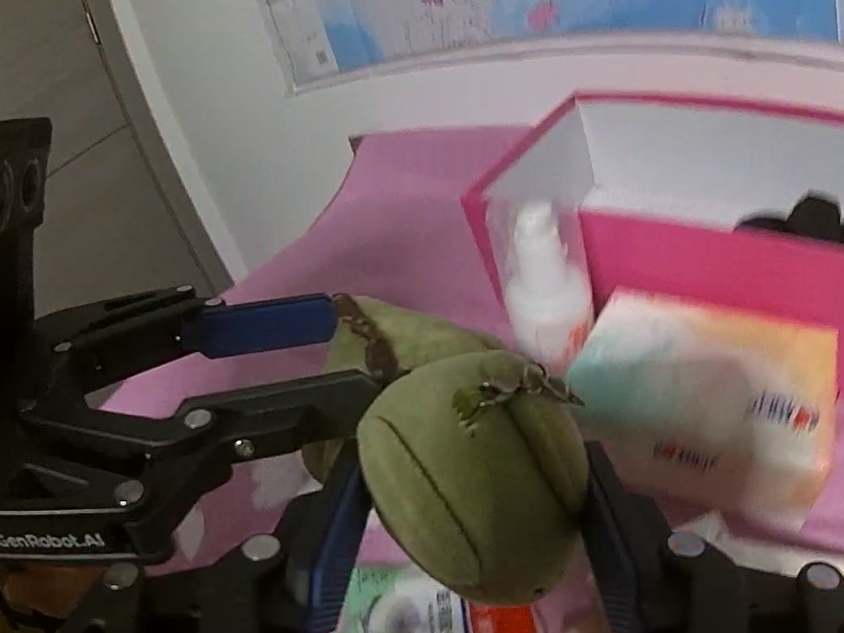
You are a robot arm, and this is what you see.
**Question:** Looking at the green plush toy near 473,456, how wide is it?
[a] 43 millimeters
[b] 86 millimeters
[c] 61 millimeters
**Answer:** [a]

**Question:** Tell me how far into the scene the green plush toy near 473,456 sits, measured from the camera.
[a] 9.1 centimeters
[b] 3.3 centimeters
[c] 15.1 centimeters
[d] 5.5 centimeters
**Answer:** [a]

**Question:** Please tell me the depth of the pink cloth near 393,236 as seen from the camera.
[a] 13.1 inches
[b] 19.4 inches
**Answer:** [b]

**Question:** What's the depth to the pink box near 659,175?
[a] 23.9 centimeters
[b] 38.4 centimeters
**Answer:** [b]

